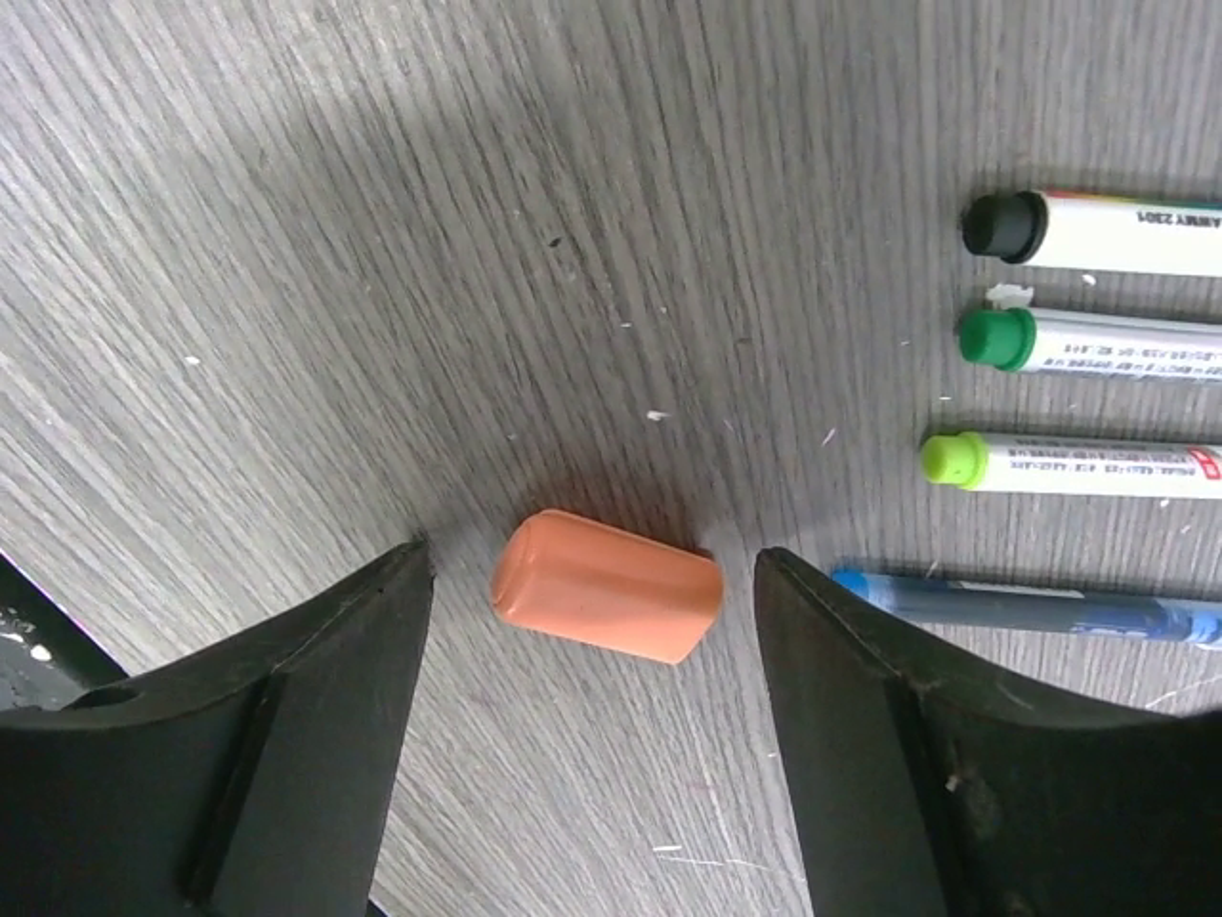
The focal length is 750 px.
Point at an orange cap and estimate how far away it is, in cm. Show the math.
Pixel: (596, 583)
Edges: (501, 557), (714, 618)
Size in the image = sqrt((714 - 501)^2 + (618 - 557)^2) = 222 px
Actual size: about 4.2 cm
Distance from the camera = focal length * actual size / size in the image = 750 * 4.2 / 222 = 14.2 cm
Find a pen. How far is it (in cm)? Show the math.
Pixel: (969, 459)
Edges: (1070, 494), (1072, 441)
Size in the image = sqrt((1072 - 1070)^2 + (494 - 441)^2) = 53 px
Actual size: about 1.0 cm
Distance from the camera = focal length * actual size / size in the image = 750 * 1.0 / 53 = 14.2 cm
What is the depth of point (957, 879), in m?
0.07
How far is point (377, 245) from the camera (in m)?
0.11
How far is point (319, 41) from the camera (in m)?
0.10
